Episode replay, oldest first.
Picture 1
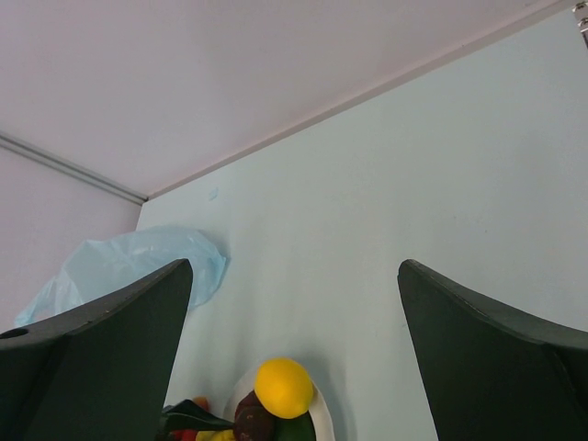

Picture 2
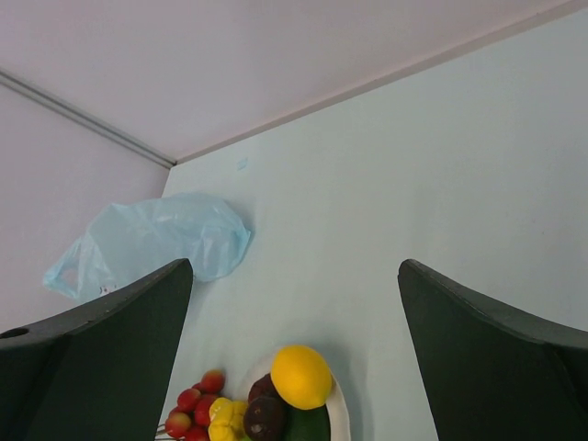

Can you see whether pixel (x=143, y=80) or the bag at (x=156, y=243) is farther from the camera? The farther one is pixel (x=143, y=80).
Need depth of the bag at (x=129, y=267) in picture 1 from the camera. Roughly 68 cm.
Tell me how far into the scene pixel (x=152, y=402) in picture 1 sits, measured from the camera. I'd say 11 cm.
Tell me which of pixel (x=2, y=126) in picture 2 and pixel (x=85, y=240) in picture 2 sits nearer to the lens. Pixel (x=85, y=240) in picture 2, by the look of it.
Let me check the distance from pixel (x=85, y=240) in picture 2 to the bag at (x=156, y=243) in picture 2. Approximately 12 cm.
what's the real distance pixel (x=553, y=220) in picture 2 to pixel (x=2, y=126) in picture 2 110 cm
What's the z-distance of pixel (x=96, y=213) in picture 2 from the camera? It's 98 cm away.
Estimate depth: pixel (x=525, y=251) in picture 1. Estimated at 40 cm.
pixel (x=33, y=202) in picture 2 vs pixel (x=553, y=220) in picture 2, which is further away Pixel (x=33, y=202) in picture 2 is farther.
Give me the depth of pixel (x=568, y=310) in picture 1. Maybe 36 cm.
